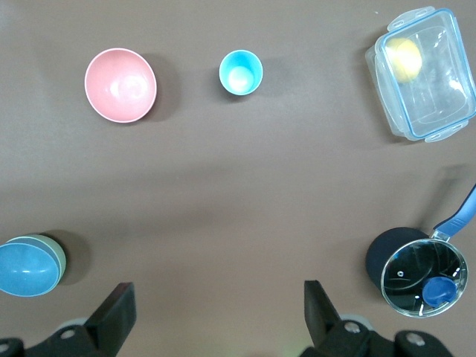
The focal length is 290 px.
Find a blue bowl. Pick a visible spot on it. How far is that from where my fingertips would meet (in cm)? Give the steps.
Where the fingertips would meet: pixel (220, 284), depth: about 16.4 cm
Blue bowl: pixel (240, 72), depth: about 56.0 cm
Forward = object depth - fingertip depth = 56.0 - 16.4 = 39.6 cm
Right of the fingertips: about 1.2 cm
Down from the fingertips: about -26.9 cm
Distance = sqrt(forward^2 + right^2 + down^2) = sqrt(39.6^2 + 1.2^2 + (-26.9)^2) = 47.9 cm
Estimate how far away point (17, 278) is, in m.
0.603
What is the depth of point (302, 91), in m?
0.578
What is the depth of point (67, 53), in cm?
56.6
